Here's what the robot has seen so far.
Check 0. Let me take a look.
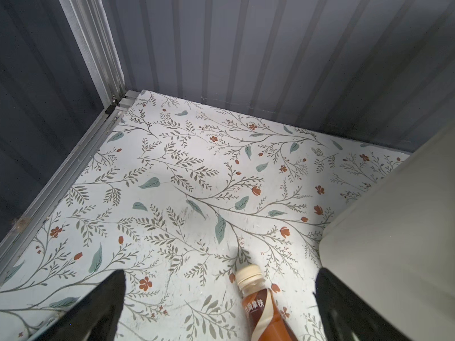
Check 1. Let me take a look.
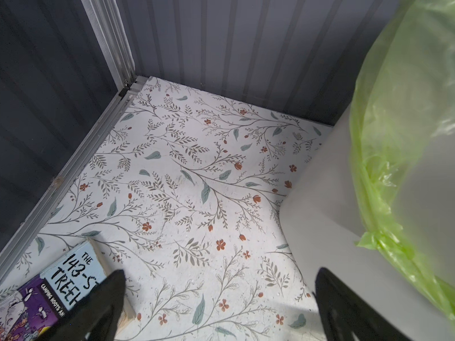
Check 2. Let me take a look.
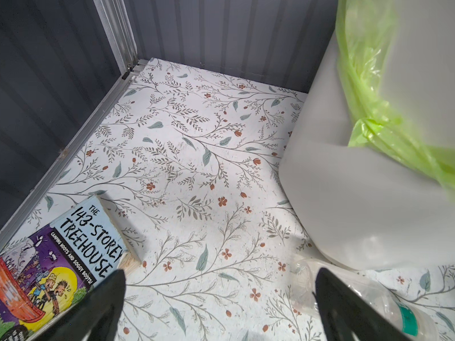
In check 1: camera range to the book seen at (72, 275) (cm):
26.3
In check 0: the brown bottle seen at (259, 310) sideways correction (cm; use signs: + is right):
+4.4
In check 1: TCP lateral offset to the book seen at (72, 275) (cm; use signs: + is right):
-19.9
